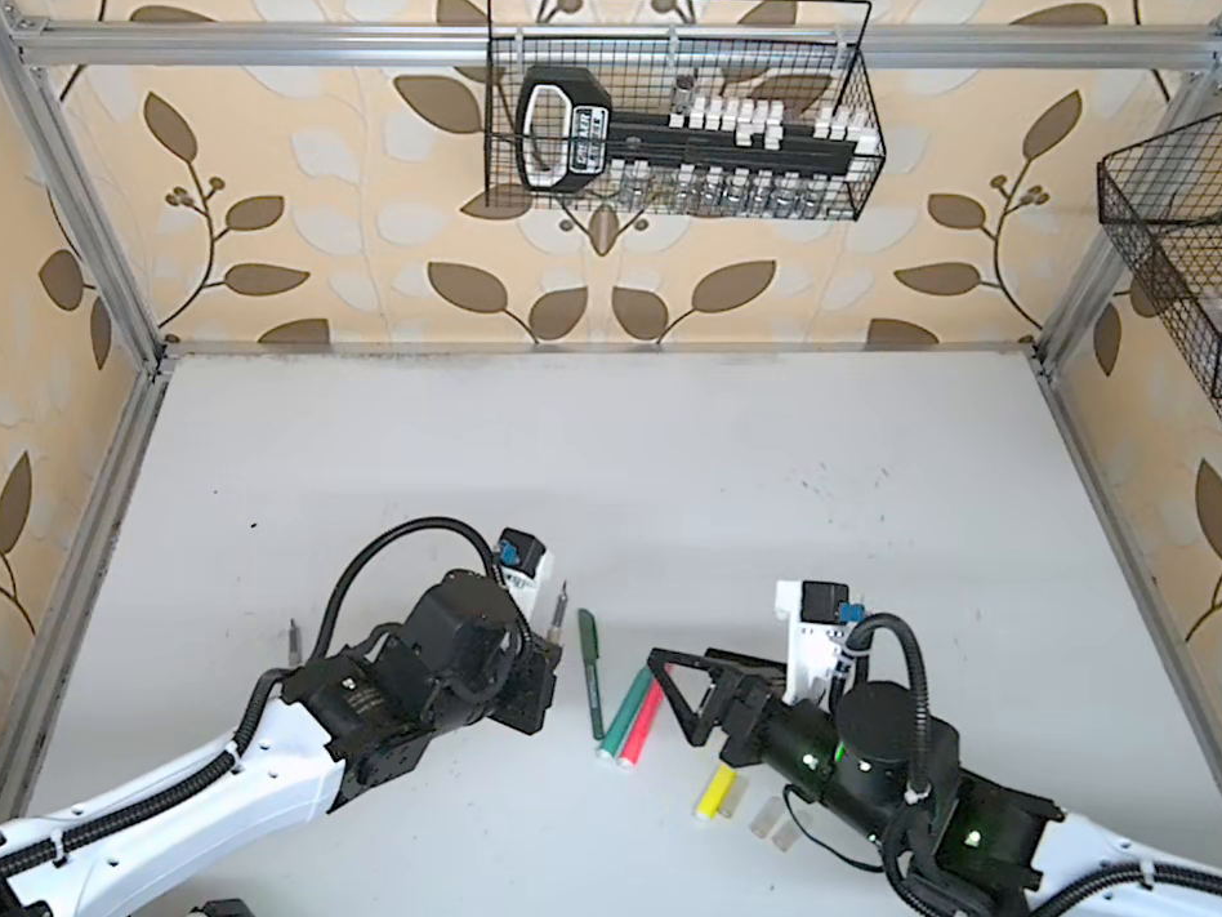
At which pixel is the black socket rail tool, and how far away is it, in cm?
(712, 152), 83.4 cm
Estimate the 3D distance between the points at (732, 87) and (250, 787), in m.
0.787
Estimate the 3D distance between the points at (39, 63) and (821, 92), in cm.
79.3
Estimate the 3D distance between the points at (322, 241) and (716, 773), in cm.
73.9
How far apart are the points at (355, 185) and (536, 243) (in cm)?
22.2
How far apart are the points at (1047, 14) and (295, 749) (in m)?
0.951
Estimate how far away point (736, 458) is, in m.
1.113
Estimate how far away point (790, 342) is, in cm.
126.0
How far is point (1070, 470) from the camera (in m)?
1.106
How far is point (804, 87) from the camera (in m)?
0.956
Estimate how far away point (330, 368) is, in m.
1.224
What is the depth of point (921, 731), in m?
0.545
